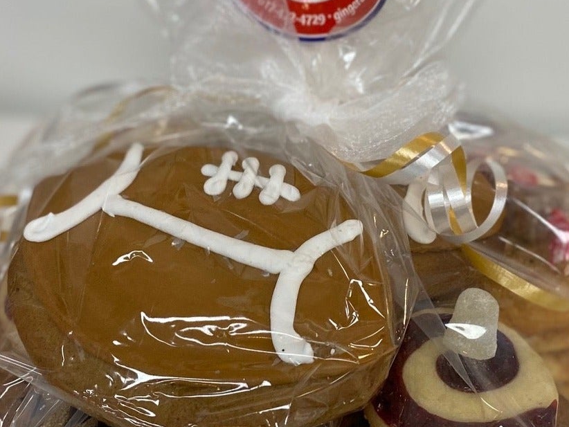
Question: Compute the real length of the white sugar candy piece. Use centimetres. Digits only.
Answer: 2.2

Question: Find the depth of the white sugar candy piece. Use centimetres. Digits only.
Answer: 47.5

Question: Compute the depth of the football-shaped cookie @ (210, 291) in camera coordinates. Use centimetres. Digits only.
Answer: 45.2

